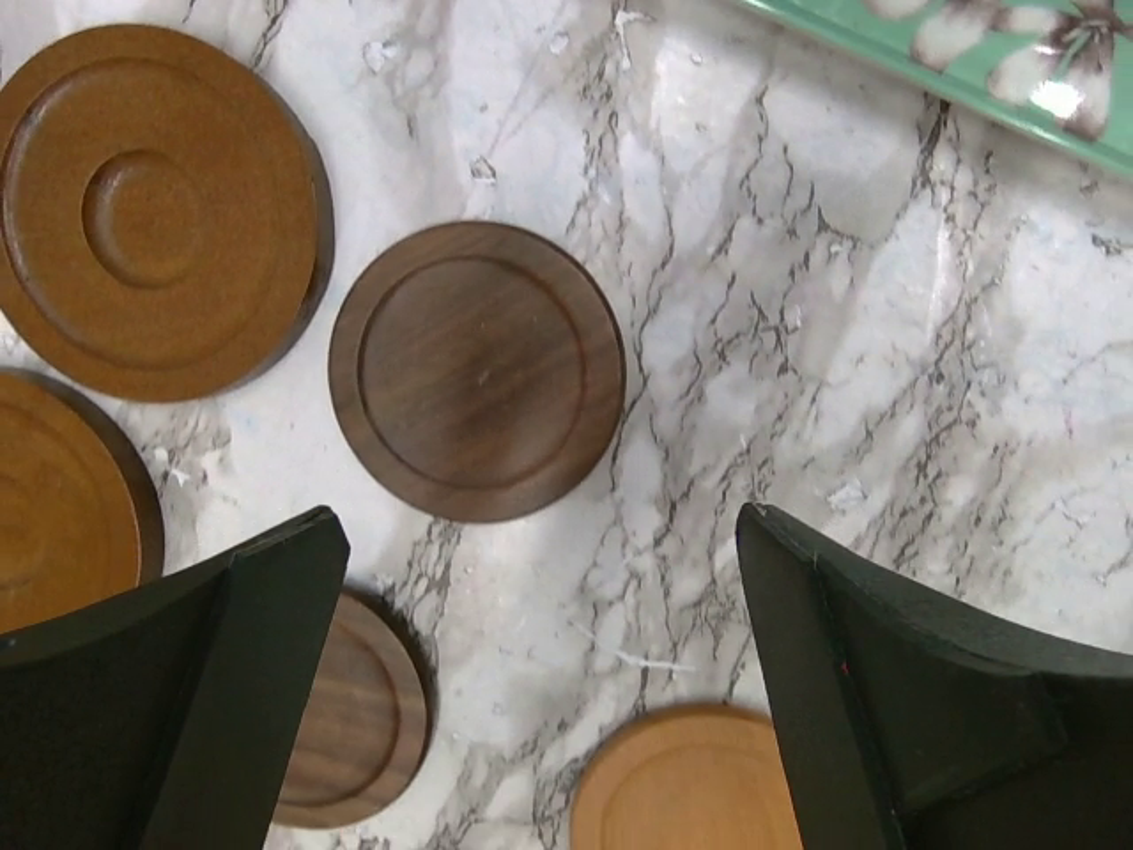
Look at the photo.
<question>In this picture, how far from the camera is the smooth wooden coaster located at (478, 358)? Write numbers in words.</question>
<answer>Twenty-one centimetres.</answer>
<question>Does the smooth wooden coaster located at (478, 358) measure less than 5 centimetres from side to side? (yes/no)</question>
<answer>No.</answer>
